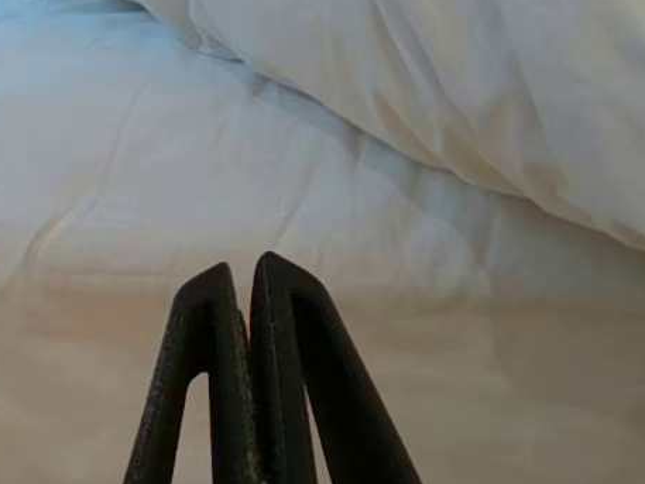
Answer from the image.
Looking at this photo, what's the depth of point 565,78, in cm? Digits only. 31.6
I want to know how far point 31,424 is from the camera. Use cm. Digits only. 40.5
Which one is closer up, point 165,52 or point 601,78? point 601,78
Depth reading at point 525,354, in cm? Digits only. 39.8
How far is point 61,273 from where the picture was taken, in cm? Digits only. 38.0
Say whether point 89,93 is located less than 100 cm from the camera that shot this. yes
